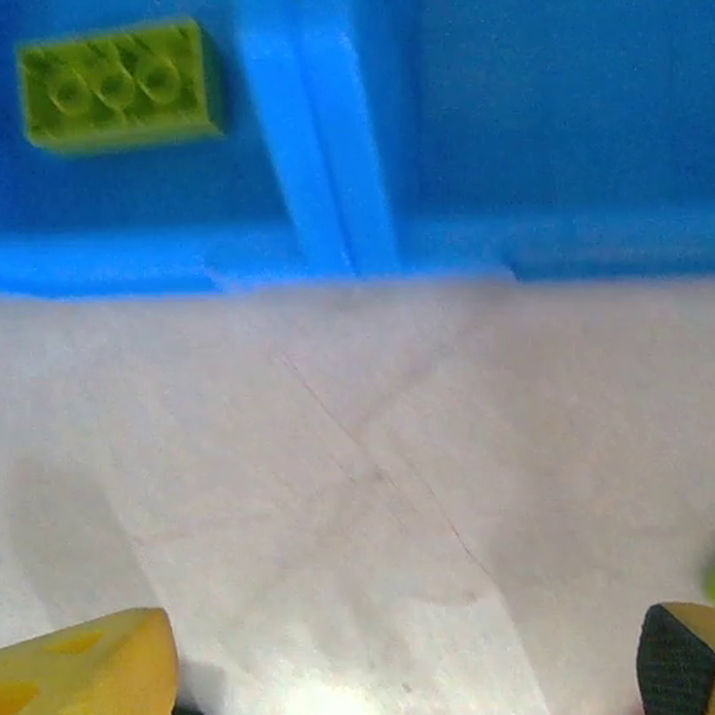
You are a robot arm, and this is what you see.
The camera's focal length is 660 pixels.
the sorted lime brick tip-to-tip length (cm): 7
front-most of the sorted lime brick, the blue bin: blue bin
